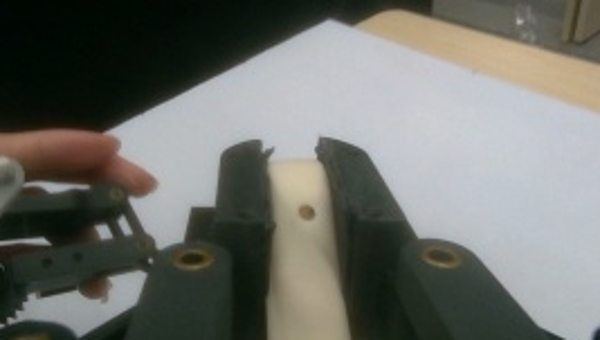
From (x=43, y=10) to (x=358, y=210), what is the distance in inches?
31.27

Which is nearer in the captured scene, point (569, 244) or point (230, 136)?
point (569, 244)

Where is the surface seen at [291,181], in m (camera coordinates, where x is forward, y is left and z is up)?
(0.101, 0.002, -0.002)

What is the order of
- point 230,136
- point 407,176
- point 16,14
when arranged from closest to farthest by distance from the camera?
point 407,176, point 230,136, point 16,14

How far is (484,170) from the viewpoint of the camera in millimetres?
354

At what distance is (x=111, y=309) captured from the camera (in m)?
0.30

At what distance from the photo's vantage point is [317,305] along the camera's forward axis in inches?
3.21

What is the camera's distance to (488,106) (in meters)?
0.41

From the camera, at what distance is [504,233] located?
311mm

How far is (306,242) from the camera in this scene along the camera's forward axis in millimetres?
89

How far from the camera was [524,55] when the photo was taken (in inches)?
19.48

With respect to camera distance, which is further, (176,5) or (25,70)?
(176,5)

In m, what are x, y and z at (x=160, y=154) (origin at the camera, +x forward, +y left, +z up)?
(0.417, 0.122, 0.014)

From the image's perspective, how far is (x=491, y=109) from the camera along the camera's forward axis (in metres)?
0.41

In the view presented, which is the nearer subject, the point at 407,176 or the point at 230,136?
the point at 407,176

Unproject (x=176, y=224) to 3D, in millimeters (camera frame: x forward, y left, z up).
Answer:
(351, 91, -39)

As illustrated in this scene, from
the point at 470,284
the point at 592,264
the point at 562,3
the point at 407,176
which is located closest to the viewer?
the point at 470,284

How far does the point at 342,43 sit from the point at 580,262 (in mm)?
320

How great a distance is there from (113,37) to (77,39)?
6.6 centimetres

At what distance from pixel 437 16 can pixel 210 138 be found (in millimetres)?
1767

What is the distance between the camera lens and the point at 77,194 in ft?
0.56

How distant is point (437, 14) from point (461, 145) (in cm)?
177.2

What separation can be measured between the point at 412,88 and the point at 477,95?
54mm
